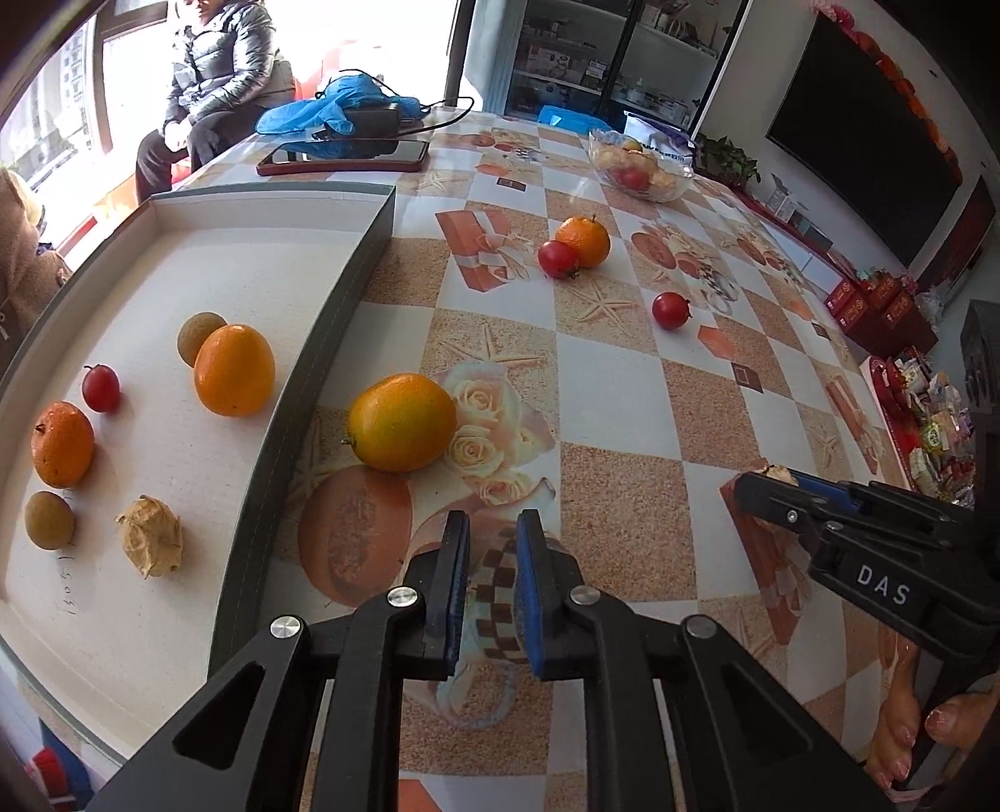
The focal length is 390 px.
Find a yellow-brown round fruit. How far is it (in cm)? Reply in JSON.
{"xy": [404, 421], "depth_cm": 12.1}
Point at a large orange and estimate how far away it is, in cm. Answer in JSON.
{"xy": [234, 365], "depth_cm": 11.7}
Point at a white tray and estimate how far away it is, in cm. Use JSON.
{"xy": [182, 263], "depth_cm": 17.3}
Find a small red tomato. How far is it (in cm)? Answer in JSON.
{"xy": [557, 258], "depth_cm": 20.6}
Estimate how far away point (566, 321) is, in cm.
20.0
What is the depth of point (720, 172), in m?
1.489
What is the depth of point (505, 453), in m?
0.151
